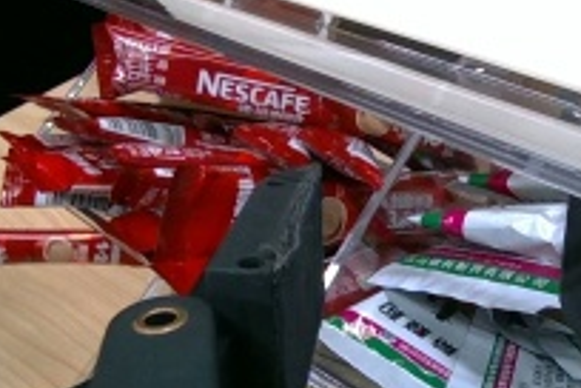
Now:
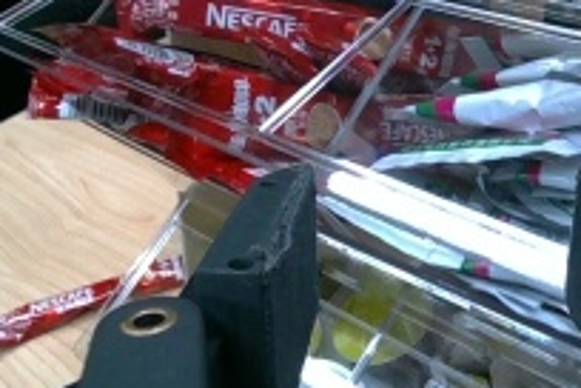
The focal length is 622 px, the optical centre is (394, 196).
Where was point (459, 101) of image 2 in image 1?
[470, 217]
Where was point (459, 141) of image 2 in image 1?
[468, 263]
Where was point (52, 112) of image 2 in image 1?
[28, 200]
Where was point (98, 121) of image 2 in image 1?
[77, 207]
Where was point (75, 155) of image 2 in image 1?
hidden
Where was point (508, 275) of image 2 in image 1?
out of view
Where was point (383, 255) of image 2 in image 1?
out of view
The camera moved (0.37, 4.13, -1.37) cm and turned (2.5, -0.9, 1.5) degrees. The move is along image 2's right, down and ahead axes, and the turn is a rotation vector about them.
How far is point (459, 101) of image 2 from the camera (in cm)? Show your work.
Match in image 1: (470, 217)
Lens distortion: small
With the camera's turn undone = (470, 217) rotated by (-2.5, 0.9, -1.5) degrees = (481, 242)
Disparity in y = 242 - 101 = 141 px
Pixels from centre = 242 - 196 = 46 px
Depth = (focal length * move down - pixels from centre * move ahead) / disparity = (622 * 4.13 - 46 * (-1.37)) / 141 = (2568.86 - (-63.02)) / 141 = 2631.88 / 141 = 18.7 cm
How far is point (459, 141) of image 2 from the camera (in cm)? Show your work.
Match in image 1: (468, 263)
Lens distortion: small
With the camera's turn undone = (468, 263) rotated by (-2.5, 0.9, -1.5) degrees = (480, 289)
Disparity in y = 289 - 141 = 148 px
Pixels from centre = 289 - 196 = 93 px
Depth = (focal length * move down - pixels from centre * move ahead) / disparity = (622 * 4.13 - 93 * (-1.37)) / 148 = (2568.86 - (-127.41)) / 148 = 2696.27 / 148 = 18.2 cm
